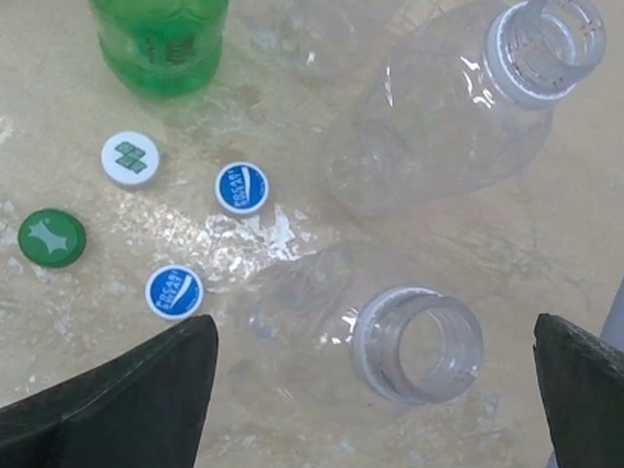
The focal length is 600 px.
Measure how far the surface at x=546, y=365 and the surface at x=9, y=467 are from each other.

Approx. 4 inches.

Which sits further from the lens, the surface at x=9, y=467 or the surface at x=134, y=252?

The surface at x=134, y=252.

Is the surface at x=602, y=265 set back farther from the camera than the surface at x=124, y=34? (yes/no)

Yes.

